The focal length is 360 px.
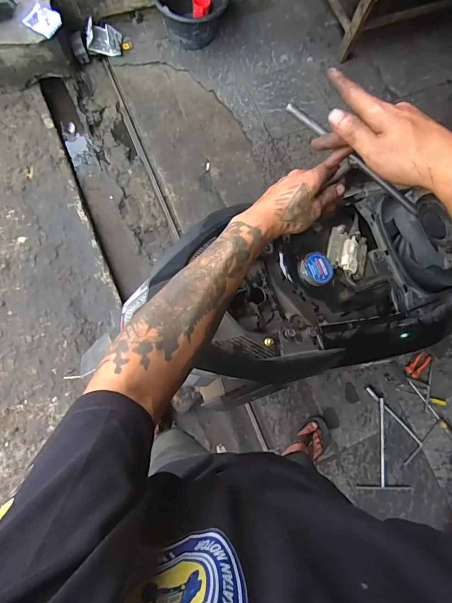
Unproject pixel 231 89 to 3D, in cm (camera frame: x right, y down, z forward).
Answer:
(2.4, -88.2, 148.8)

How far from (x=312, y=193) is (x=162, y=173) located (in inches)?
44.69

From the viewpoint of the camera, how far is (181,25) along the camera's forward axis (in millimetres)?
1372

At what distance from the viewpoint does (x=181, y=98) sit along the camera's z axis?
57.74 inches

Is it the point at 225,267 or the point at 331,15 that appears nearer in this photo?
the point at 225,267

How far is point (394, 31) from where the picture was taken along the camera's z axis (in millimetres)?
1600

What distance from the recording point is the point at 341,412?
4.247 feet

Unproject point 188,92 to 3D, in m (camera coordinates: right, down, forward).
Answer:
(-0.154, -0.856, 1.472)

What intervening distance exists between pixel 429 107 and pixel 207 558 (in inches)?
76.33

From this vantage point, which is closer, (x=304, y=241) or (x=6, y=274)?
(x=304, y=241)

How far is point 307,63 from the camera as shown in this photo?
156.5cm

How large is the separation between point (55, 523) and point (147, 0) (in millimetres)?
1862

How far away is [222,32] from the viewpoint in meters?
1.515

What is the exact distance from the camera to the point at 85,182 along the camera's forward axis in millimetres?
1452

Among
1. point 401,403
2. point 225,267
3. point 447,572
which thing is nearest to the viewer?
point 447,572

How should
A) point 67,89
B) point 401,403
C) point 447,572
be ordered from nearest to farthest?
1. point 447,572
2. point 401,403
3. point 67,89

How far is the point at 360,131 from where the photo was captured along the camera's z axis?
0.319 metres

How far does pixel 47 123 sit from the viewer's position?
4.623 ft

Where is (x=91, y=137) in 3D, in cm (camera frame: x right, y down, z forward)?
(-55.0, -67.3, 147.7)

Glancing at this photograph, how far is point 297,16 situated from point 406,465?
1.887 m

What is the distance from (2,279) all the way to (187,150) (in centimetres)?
84.5

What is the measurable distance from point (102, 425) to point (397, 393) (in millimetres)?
1302

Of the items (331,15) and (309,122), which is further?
(331,15)
